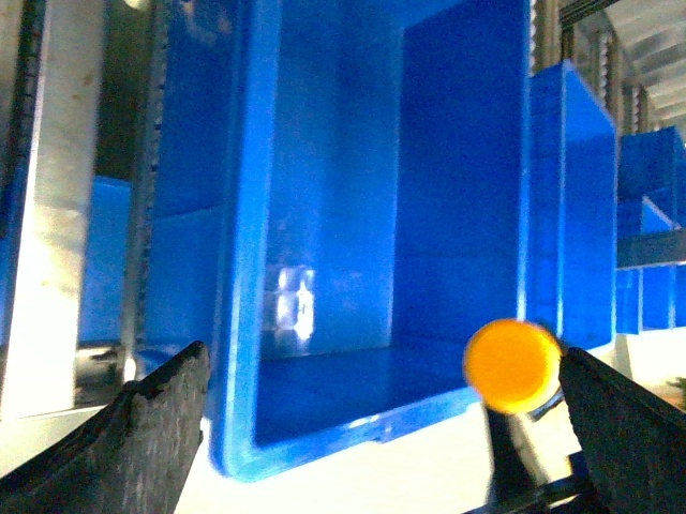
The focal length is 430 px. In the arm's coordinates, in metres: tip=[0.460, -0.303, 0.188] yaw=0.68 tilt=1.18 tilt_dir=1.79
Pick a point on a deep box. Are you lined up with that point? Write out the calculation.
Deep box: pixel (321, 213)
Going straight down, the gripper lands at: (41, 414)
Offset right in the picture ≈ 0.197 m
Offset up in the picture ≈ 0.223 m
Picture right, in the arm's axes = (cos(yaw), sin(yaw)) = (cos(0.68), sin(0.68)) = (0.778, 0.629)
Picture up, in the arm's axes = (-sin(yaw), cos(yaw)) = (-0.629, 0.778)
Move = offset right × picture right + offset up × picture up = 0.197 × (0.778, 0.629) + 0.223 × (-0.629, 0.778) = (0.013, 0.297) m
Target = tip + move = (0.460, -0.303) + (0.013, 0.297) = (0.473, -0.006) m
Distance to move = √(0.013² + 0.297²) = 0.297 m
Lined up (within 0.02 m)? 0.297 ≥ 0.02, so no
